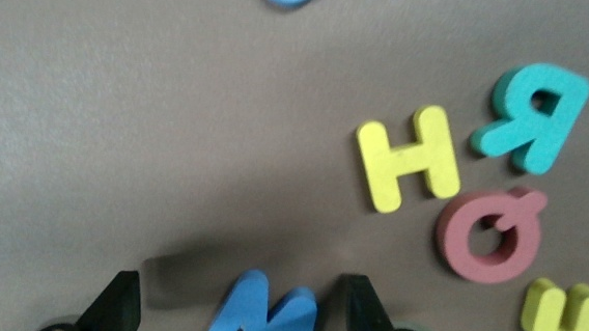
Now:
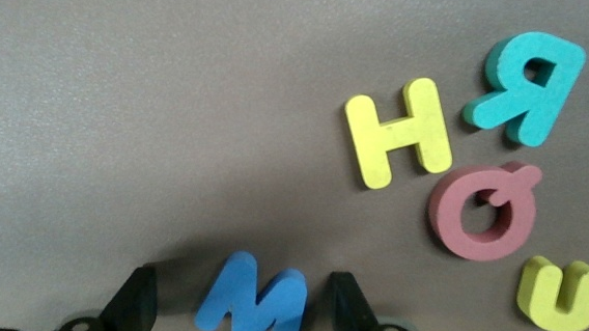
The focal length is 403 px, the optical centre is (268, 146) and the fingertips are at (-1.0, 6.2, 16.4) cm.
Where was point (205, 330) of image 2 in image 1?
out of view
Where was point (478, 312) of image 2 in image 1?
out of view
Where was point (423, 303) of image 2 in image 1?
[430, 321]
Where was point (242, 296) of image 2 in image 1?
[254, 314]
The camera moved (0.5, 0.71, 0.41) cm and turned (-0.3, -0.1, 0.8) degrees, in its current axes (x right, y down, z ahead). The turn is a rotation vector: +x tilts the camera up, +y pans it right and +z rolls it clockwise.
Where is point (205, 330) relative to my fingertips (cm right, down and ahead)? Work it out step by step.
In image 1: out of view, so can't triangulate
Depth by eye ≈ 14.6 cm
Right of the camera = (x - centre x) * depth / focal length = (205 - 268) * 14.6 / 403 = -2.3 cm
Down from the camera = (y - centre y) * depth / focal length = (330 - 146) * 14.6 / 403 = 6.7 cm
From the fingertips = (right, down, depth) - fingertips = (-2.3, 6.7, 14.6) - (-1.0, 6.2, 16.4) = (-1.3, 0.5, -1.8) cm
Between the fingers? yes
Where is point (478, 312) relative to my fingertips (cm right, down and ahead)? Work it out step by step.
In image 1: out of view, so can't triangulate
Depth by eye ≈ 14.8 cm
Right of the camera = (x - centre x) * depth / focal length = (478 - 268) * 14.8 / 403 = 7.7 cm
Down from the camera = (y - centre y) * depth / focal length = (312 - 146) * 14.8 / 403 = 6.1 cm
From the fingertips = (right, down, depth) - fingertips = (7.7, 6.1, 14.8) - (-1.0, 6.2, 16.4) = (8.7, -0.1, -1.6) cm
Between the fingers? no
